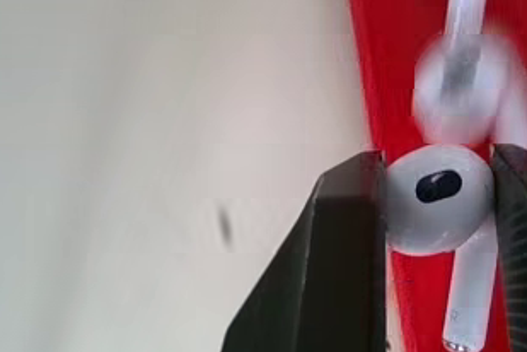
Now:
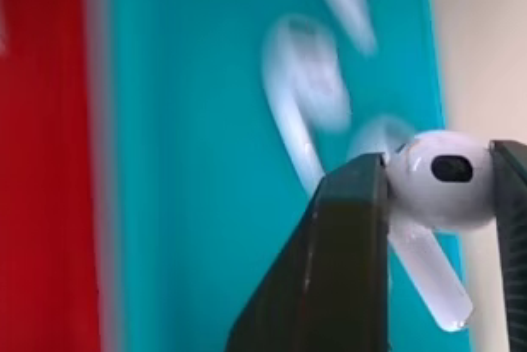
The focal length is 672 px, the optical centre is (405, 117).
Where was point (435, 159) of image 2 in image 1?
moved
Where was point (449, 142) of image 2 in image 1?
moved
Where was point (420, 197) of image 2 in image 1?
moved
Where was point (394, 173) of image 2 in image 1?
moved
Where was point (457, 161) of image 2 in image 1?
moved
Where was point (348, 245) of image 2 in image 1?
on the gripper
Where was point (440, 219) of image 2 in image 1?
moved
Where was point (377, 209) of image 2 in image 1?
on the gripper
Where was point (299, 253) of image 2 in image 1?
on the gripper
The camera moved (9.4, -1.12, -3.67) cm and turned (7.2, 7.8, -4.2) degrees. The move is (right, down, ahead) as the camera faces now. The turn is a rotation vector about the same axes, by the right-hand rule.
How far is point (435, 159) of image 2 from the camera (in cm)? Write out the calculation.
In image 1: it moved, so can't triangulate
Depth ≈ 9.9 cm
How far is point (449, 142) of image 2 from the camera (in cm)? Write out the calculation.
In image 1: it moved, so can't triangulate
Depth ≈ 10.1 cm
